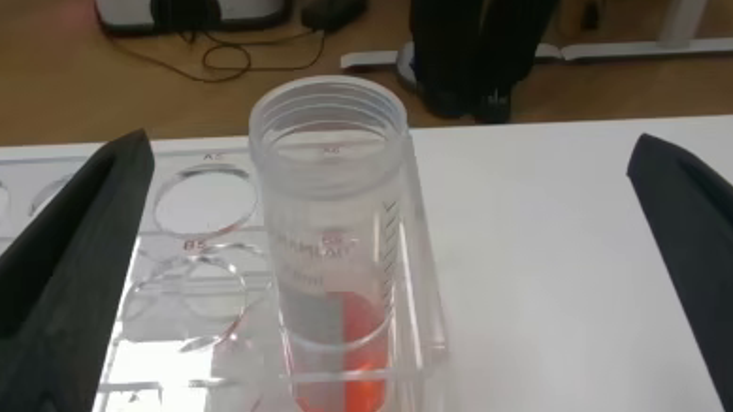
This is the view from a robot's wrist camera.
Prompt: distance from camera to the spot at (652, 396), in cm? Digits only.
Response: 20.0

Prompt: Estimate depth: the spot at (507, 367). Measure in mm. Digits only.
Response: 208

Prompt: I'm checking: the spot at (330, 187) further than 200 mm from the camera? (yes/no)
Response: No.

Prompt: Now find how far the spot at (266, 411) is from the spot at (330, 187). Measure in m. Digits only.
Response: 0.115

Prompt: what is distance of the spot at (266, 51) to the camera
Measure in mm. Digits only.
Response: 1707

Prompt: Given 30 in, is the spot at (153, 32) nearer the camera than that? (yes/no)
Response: No.

